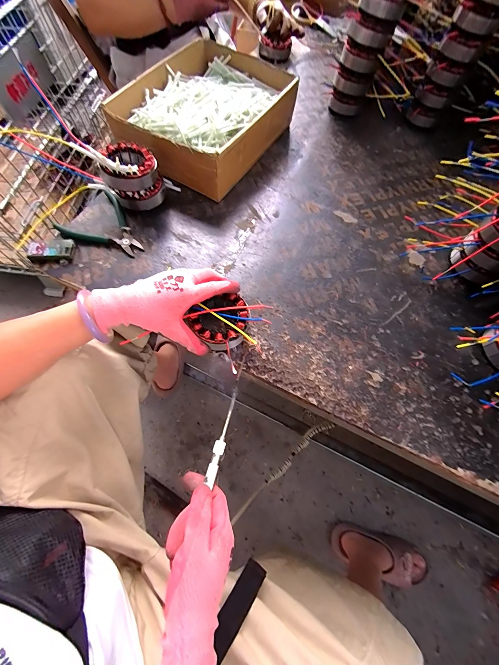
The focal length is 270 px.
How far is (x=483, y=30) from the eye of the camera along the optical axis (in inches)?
19.46

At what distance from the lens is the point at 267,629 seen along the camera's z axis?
0.36 metres

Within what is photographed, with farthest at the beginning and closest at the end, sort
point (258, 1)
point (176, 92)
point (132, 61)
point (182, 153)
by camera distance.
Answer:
point (132, 61) > point (258, 1) > point (176, 92) > point (182, 153)

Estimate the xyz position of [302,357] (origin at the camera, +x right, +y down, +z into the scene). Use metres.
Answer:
(0.079, 0.036, 0.395)

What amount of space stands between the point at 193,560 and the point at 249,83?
31.19 inches

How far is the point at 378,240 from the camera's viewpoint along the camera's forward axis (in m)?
0.49

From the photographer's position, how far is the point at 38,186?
1040 millimetres

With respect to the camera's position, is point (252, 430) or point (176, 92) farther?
point (252, 430)

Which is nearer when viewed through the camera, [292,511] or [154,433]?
[292,511]

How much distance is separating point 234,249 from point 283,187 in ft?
0.61

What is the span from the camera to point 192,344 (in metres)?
0.36

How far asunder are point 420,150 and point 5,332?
2.759 ft

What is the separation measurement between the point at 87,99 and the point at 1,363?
1196mm

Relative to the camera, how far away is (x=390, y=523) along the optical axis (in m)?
0.76

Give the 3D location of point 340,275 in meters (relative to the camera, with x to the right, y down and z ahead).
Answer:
(0.155, -0.097, 0.456)

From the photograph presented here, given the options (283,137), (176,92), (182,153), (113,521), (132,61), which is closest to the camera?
(113,521)

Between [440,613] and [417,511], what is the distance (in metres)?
0.24

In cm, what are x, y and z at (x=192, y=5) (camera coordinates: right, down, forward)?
(-12.8, -72.6, 59.6)

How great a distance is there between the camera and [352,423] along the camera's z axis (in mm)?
361

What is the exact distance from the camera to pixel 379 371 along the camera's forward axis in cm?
39.1

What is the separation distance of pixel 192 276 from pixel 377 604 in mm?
674

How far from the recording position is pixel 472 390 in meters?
0.39
